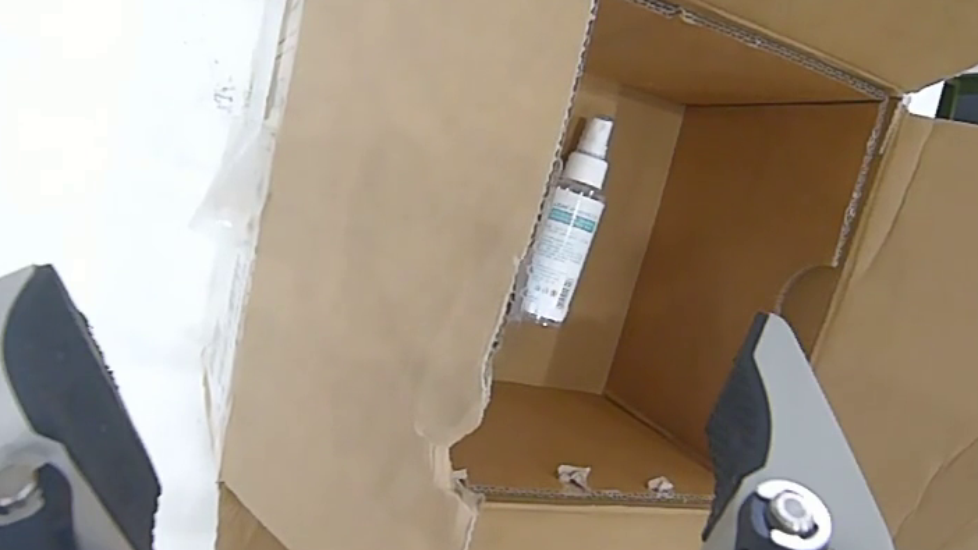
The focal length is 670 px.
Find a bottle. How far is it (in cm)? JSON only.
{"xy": [574, 202], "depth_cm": 42.8}
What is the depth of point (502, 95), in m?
0.16
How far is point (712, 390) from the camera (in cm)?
42.4
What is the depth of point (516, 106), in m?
0.16
